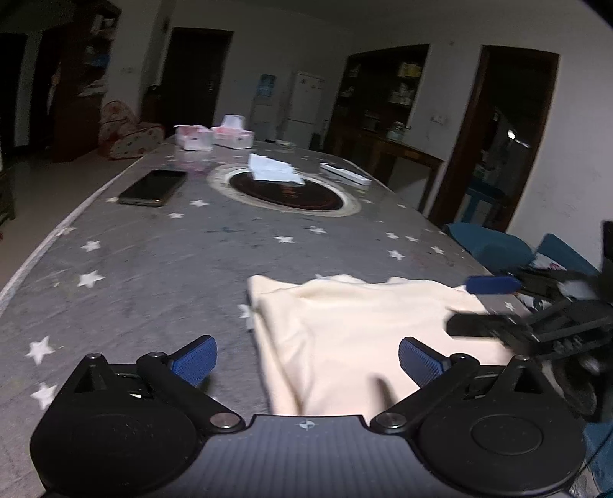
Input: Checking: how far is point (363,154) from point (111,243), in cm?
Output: 377.7
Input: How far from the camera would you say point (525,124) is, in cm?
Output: 264.4
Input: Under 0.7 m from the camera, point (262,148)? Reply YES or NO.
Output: NO
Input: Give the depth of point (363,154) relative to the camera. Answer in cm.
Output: 358.0
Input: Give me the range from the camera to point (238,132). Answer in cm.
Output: 79.2
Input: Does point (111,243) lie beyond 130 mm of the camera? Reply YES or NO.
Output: YES
